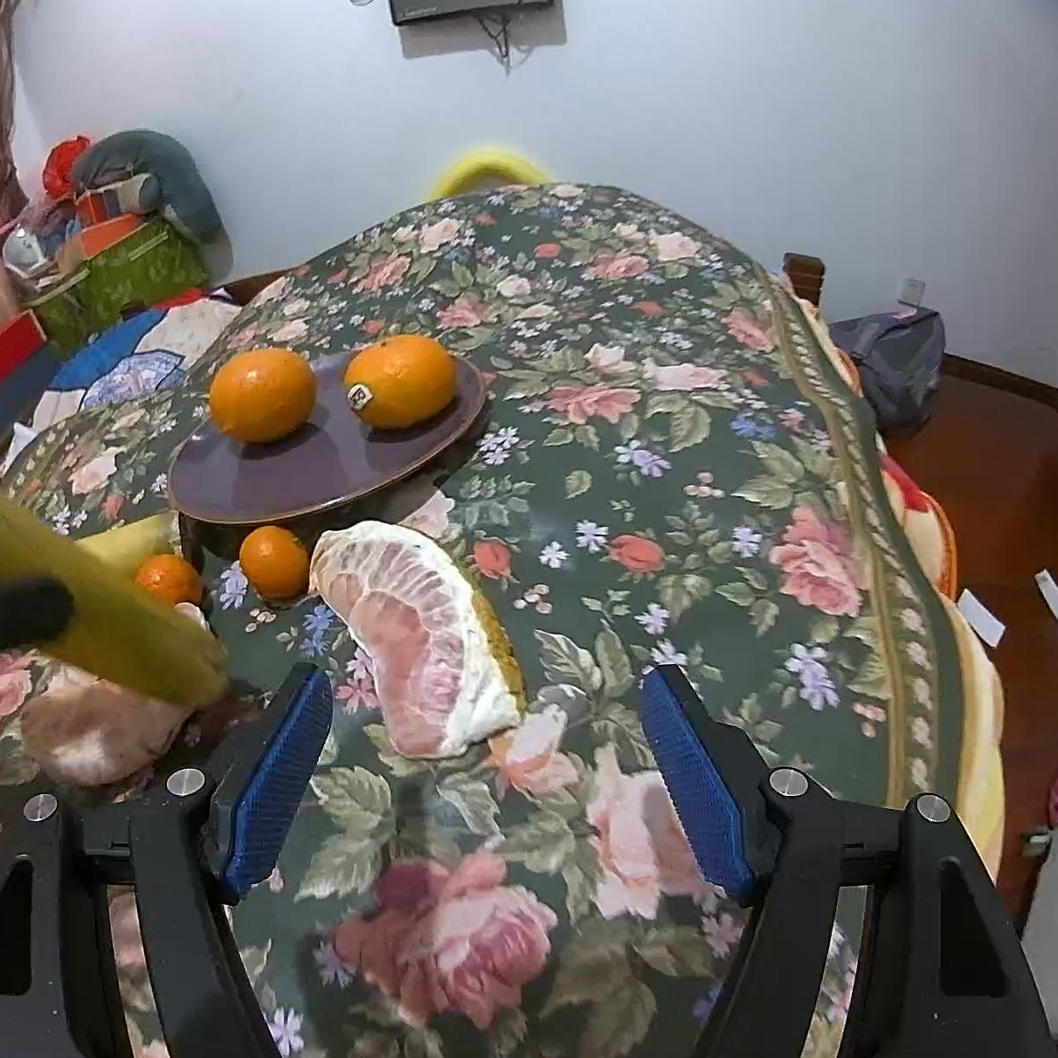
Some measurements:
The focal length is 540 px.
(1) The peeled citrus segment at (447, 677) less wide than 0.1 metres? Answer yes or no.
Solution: yes
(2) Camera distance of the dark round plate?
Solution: 0.292 metres
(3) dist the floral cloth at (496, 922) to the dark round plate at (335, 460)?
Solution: 0.241 metres
